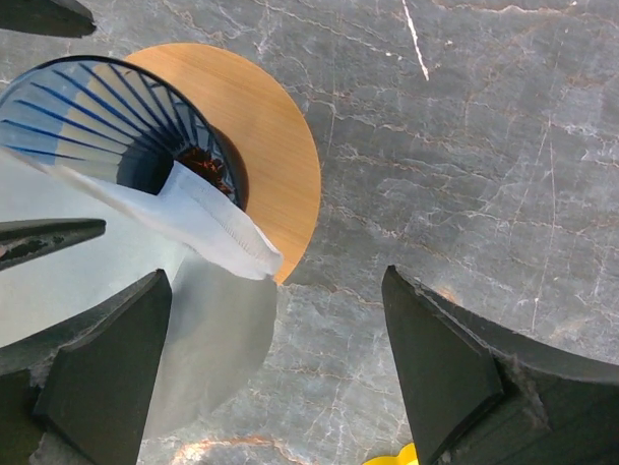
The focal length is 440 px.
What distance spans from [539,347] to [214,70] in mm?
154

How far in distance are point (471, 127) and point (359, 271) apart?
10.9cm

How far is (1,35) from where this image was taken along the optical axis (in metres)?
0.278

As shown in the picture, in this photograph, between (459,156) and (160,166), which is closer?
(160,166)

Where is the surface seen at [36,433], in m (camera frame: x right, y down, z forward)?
(-0.043, 0.031, 0.065)

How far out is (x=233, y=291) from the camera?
5.03 inches

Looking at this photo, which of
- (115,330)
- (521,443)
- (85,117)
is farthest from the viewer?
(85,117)

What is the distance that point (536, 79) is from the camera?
0.261m

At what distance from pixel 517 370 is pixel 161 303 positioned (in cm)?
10.1

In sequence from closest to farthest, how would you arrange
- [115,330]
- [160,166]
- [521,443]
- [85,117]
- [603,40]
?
[521,443] < [115,330] < [85,117] < [160,166] < [603,40]

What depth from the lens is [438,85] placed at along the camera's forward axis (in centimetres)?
26.5

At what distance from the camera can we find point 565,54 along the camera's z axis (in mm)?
258

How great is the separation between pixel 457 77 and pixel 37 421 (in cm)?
26.6

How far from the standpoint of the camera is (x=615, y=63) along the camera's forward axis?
25.7cm

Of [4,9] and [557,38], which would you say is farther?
[557,38]

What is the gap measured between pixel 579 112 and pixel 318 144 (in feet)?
0.497

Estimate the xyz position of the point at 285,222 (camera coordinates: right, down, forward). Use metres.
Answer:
(-0.011, -0.004, 0.186)

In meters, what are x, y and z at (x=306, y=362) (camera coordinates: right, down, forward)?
(-0.003, 0.087, 0.294)

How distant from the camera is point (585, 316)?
278mm

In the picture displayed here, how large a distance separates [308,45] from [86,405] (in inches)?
9.43

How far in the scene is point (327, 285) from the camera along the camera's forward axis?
286mm

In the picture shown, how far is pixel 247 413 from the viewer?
0.303 m
